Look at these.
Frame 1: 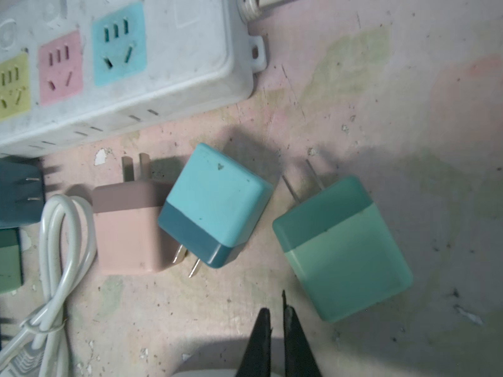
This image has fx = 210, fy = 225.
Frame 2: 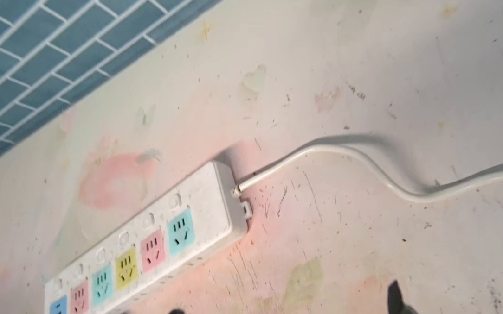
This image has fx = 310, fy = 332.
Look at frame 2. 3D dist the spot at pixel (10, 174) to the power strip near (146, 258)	20 inches
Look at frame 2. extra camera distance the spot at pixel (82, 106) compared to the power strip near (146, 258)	10 inches
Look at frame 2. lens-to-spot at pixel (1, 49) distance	22 inches
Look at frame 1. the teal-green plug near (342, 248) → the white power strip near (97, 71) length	6 inches
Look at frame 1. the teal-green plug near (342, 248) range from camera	3 inches
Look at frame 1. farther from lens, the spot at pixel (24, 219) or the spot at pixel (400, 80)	the spot at pixel (24, 219)
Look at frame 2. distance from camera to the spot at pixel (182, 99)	18 inches
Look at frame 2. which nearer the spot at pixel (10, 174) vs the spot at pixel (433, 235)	the spot at pixel (433, 235)
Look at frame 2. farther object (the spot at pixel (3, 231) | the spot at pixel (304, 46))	the spot at pixel (3, 231)
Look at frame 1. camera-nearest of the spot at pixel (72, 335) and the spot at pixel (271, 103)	the spot at pixel (271, 103)
